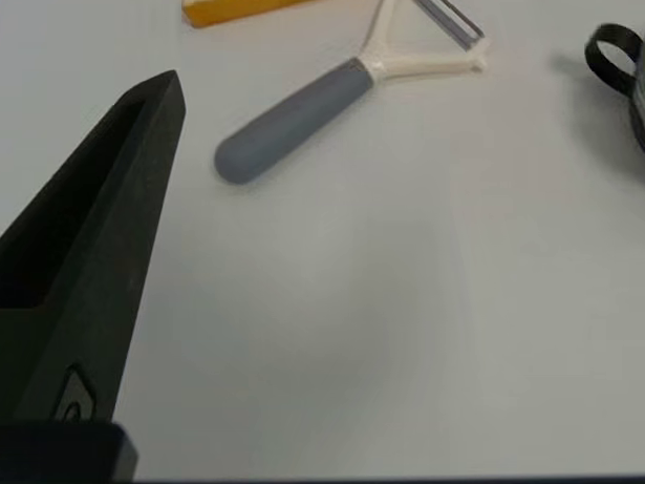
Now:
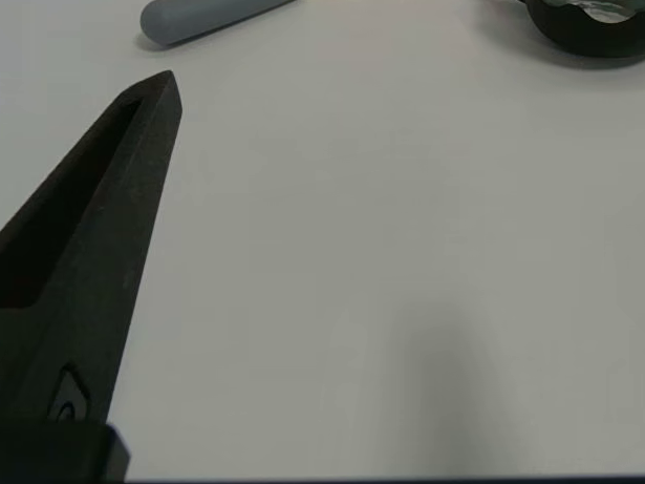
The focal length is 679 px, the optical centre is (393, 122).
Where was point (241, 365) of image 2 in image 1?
out of view
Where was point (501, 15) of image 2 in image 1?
[601, 107]
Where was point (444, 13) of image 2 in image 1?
[533, 106]
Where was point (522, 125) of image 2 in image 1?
[633, 298]
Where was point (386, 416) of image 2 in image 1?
out of view
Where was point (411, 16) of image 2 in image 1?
[497, 113]
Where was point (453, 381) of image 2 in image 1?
out of view
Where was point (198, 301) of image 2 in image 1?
out of view
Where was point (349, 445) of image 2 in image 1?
out of view
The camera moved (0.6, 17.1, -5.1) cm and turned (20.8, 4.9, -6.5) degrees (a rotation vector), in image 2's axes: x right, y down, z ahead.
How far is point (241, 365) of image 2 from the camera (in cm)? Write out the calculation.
Match in image 1: out of view, so can't triangulate
Depth by eye ~ 20.7 cm
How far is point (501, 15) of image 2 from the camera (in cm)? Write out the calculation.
Match in image 1: (601, 107)
Lens distortion: small
Without the rotation = (601, 107) rotated by (-20.8, -4.9, 6.5) degrees = (536, 382)
Shift in y = 382 - 15 = 367 px
Pixels from centre = 382 - 122 = 260 px
Depth = (focal length * move down - pixels from centre * move ahead) / shift = (679 * 17.1 - 260 * (-5.1)) / 367 = (11610.9 - (-1326)) / 367 = 12936.9 / 367 = 35.3 cm
